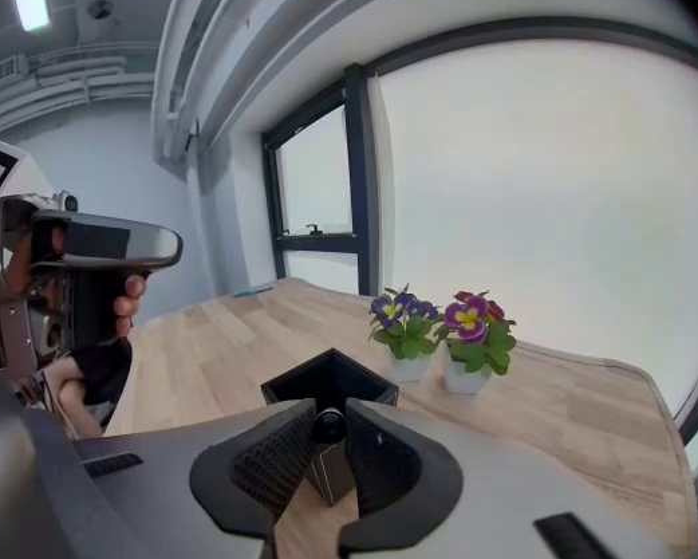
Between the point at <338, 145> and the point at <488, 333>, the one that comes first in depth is the point at <488, 333>.
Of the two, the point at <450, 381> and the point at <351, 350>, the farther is the point at <351, 350>.
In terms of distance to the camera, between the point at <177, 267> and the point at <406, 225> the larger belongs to the point at <177, 267>.
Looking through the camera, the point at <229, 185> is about 1.33 metres away.
